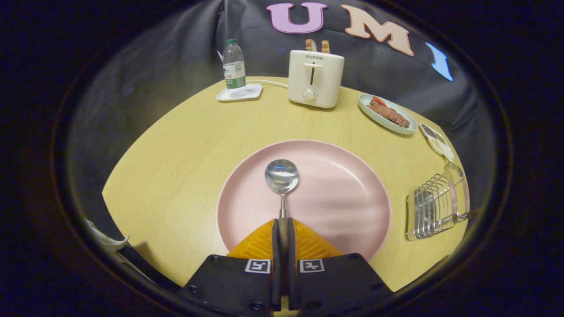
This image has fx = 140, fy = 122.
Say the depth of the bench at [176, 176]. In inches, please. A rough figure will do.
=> The depth is 8 inches.
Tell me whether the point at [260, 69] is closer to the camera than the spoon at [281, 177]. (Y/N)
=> N
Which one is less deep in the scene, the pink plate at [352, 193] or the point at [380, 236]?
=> The point at [380, 236] is nearer the lens.
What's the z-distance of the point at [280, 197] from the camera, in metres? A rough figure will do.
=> 0.17 metres or so.
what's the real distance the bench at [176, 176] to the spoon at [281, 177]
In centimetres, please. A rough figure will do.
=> The distance is about 19 centimetres.
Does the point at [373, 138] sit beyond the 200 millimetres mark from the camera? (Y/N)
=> Y
